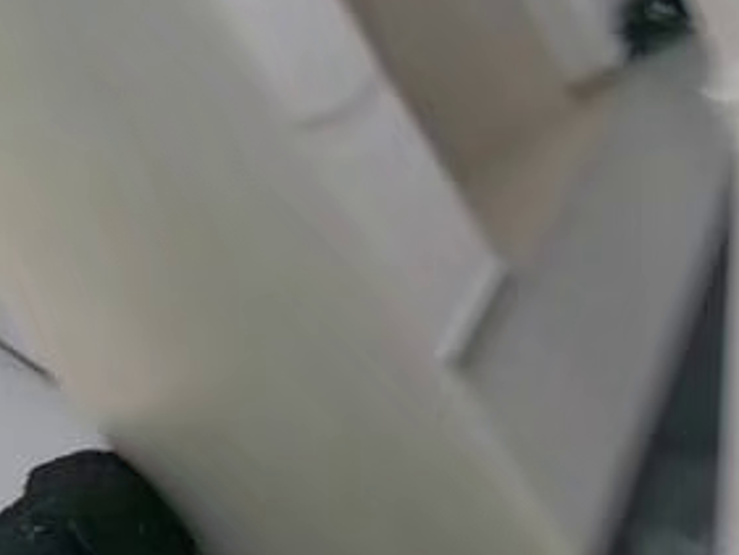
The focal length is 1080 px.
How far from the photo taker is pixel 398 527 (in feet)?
0.297

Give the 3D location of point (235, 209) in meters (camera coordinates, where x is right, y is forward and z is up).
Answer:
(-0.010, 0.085, 0.005)

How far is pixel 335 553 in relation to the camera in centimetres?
9.1

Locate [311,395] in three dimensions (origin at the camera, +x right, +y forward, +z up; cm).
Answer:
(-0.5, 8.8, -1.0)

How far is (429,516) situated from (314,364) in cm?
1.7

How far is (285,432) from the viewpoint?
0.088 m

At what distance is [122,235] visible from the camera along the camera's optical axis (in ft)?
0.274

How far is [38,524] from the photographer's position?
0.079 metres

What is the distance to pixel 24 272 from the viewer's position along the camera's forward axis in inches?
3.45

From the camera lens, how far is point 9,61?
0.267 feet

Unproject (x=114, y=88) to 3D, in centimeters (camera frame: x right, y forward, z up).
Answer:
(-1.9, 8.2, 1.4)

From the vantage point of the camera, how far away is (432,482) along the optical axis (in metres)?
0.092

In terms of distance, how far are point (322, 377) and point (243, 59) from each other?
2.6 centimetres

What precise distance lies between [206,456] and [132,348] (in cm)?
1.1

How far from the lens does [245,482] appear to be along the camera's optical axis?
0.294 feet

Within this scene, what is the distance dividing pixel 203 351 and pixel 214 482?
1.2 centimetres
